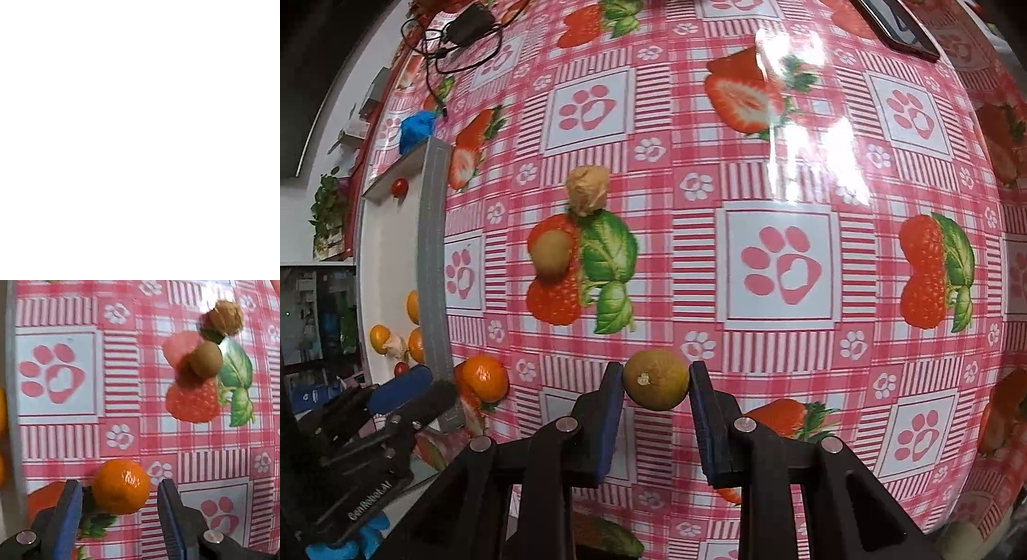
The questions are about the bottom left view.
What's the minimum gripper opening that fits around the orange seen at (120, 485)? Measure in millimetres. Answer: 38 mm
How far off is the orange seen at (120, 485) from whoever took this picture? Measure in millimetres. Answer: 157 mm
